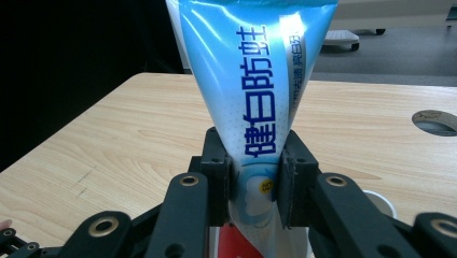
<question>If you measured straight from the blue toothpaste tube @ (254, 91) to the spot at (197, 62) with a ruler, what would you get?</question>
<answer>20 millimeters</answer>
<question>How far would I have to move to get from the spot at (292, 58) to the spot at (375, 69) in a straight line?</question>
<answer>1744 millimeters</answer>
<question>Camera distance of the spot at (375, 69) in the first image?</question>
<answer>1503 millimeters</answer>
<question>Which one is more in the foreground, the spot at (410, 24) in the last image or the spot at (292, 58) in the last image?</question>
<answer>the spot at (292, 58) in the last image</answer>
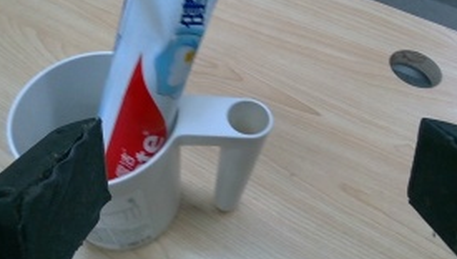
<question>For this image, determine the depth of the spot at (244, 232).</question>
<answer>236 millimeters</answer>
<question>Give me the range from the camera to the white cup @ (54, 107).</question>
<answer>184 millimeters</answer>
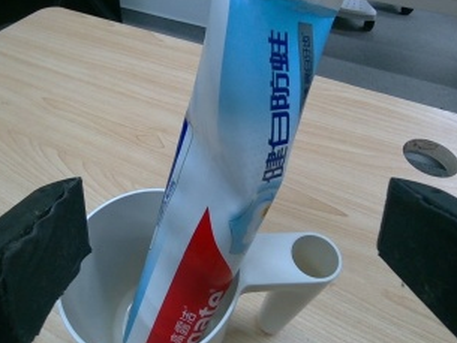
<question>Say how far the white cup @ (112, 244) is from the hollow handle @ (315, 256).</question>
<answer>98 millimeters</answer>
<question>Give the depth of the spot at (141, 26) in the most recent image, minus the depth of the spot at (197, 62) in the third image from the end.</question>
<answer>1487 millimeters</answer>
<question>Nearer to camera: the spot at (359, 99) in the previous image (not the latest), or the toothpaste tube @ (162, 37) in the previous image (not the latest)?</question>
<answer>the toothpaste tube @ (162, 37) in the previous image (not the latest)</answer>
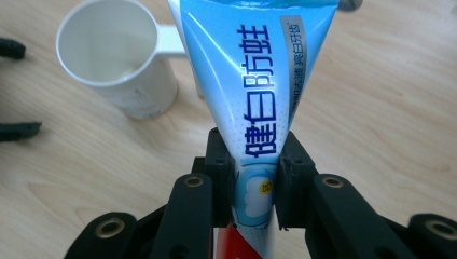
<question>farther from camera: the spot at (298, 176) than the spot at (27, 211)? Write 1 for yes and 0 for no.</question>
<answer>0</answer>
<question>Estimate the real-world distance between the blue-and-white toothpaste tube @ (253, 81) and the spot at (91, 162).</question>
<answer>234 millimeters</answer>
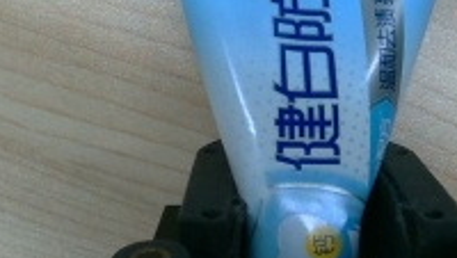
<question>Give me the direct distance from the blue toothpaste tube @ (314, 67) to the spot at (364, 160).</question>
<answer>17 millimeters</answer>
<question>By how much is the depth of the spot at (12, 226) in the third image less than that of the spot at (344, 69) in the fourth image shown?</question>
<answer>220 millimeters</answer>
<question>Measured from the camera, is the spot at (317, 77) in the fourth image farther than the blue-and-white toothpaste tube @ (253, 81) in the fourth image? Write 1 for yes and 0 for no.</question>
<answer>1</answer>
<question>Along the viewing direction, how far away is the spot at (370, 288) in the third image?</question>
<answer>234 millimeters</answer>
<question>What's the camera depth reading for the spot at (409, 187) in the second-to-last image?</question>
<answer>251 millimeters</answer>
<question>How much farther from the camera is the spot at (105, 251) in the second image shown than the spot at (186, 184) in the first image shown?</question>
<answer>152 millimeters</answer>
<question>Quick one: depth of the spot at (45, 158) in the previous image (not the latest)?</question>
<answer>245 millimeters</answer>
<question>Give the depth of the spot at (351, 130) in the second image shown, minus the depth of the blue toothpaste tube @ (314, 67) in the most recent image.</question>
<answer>214 millimeters</answer>
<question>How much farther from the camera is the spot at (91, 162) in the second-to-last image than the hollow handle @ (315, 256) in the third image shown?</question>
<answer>100 millimeters</answer>
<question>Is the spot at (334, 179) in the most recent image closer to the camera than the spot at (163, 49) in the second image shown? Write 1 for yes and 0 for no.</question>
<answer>1</answer>
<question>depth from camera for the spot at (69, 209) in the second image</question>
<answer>74 millimeters</answer>
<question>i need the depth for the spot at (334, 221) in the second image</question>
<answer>246 millimeters</answer>
